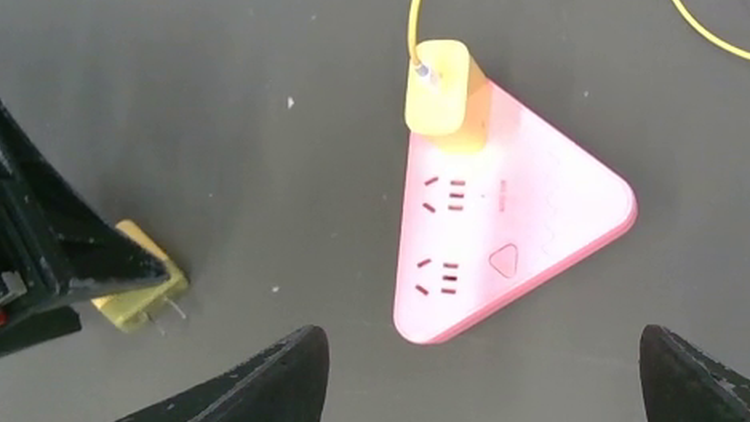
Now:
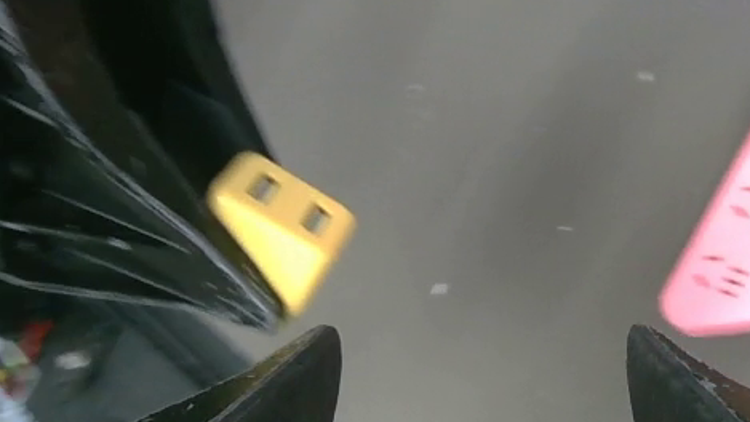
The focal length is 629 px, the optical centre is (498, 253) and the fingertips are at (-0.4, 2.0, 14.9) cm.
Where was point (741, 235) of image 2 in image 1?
[439, 230]
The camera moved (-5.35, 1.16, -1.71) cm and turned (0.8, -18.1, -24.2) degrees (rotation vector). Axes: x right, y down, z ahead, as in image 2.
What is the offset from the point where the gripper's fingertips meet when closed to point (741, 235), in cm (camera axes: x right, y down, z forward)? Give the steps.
Match in image 1: (439, 230)
Lens distortion: small
Corrected for the turn = (439, 230) rotated by (-0.8, 18.1, 24.2) degrees = (647, 258)
Shift in x = 647 − 741 = -94 px
Pixels from centre = 647 − 498 = 149 px
Depth = (focal length × move right − pixels from centre × move ahead) ÷ shift = (629 × (-5.35) − 149 × (-1.71)) ÷ (-94) = (-3365.15 − (-254.79)) ÷ (-94) = -3110.36 ÷ (-94) = 33.1 cm
Right of the camera = (x − centre x) × depth ÷ focal length = (741 − 498) × 33.1 ÷ 629 = 12.8 cm
Down from the camera = (y − centre y) × depth ÷ focal length = (235 − 253) × 33.1 ÷ 629 = -0.9 cm
Offset = (right, down, depth) − fingertips = (12.8, -0.9, 33.1) − (-0.4, 2.0, 14.9) = (13.2, -2.9, 18.2) cm
Would closing now pinch that exact spot? no
